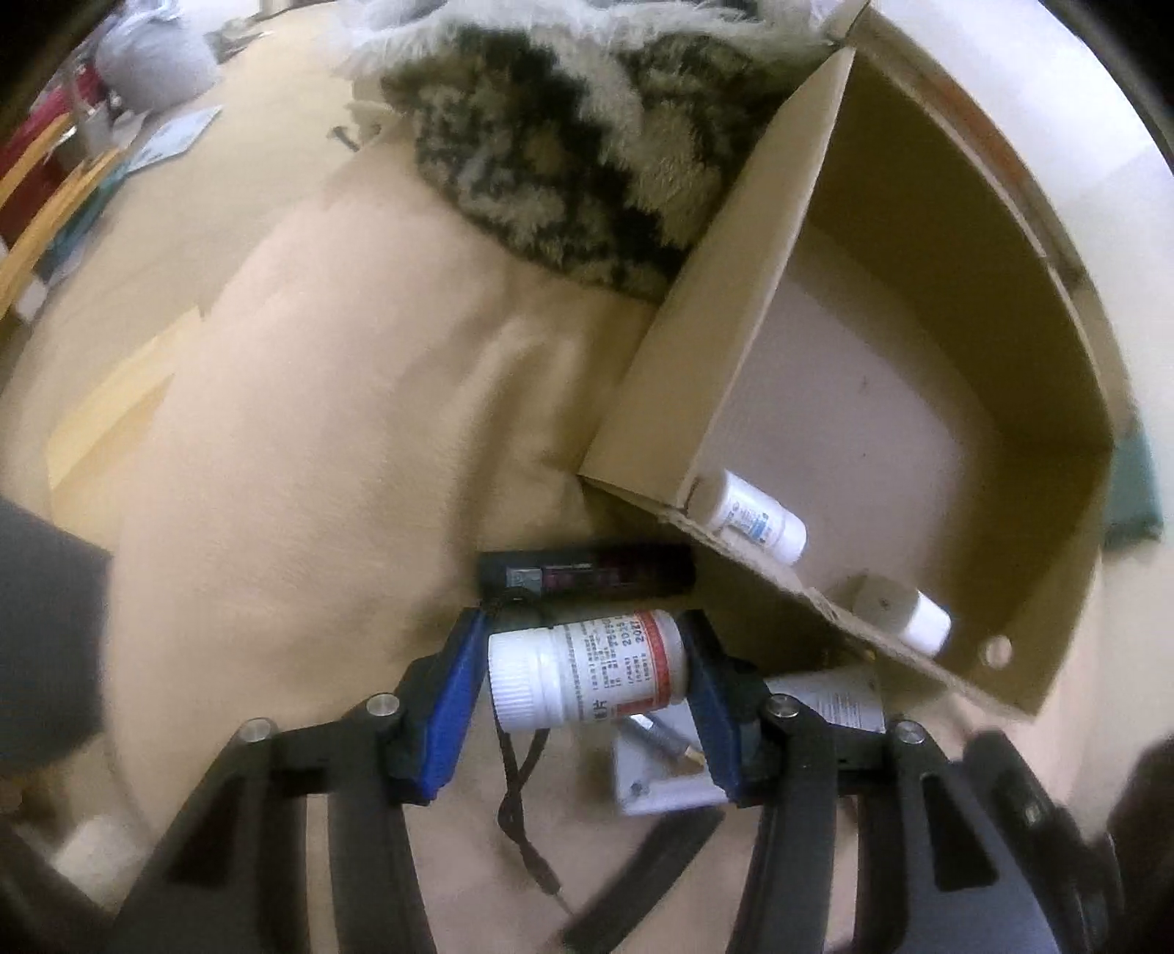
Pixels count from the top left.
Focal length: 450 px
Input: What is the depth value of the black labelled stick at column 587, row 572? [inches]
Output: Roughly 6.0 inches
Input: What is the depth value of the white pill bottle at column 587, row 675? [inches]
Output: Roughly 3.6 inches
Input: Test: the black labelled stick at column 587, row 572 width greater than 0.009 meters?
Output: Yes
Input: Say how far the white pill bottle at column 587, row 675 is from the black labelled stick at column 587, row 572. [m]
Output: Roughly 0.062 meters
